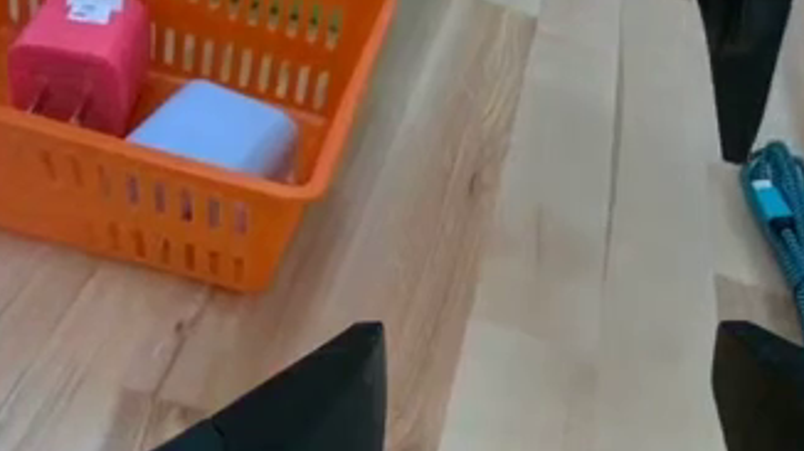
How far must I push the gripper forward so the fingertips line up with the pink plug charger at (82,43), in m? 0.150 metres
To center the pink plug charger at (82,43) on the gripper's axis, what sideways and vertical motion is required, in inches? left 5.3 inches and up 0.9 inches
